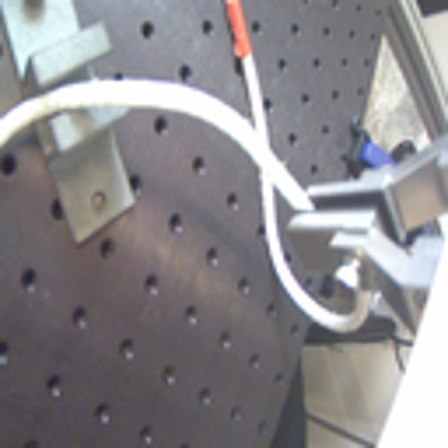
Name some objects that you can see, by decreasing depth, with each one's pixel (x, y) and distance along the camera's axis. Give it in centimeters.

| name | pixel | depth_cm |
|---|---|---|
| blue plastic part | [369, 152] | 24.6 |
| metal bracket | [47, 40] | 12.7 |

